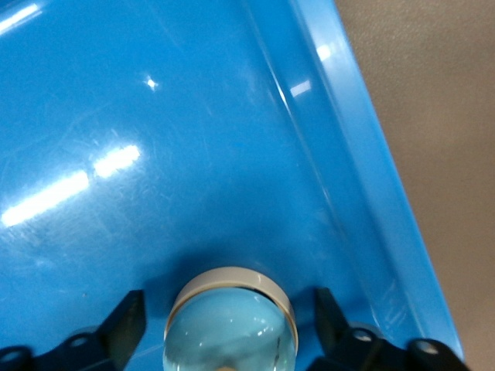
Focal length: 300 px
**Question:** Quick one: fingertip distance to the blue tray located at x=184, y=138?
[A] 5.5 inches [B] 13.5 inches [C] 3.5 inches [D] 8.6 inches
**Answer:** C

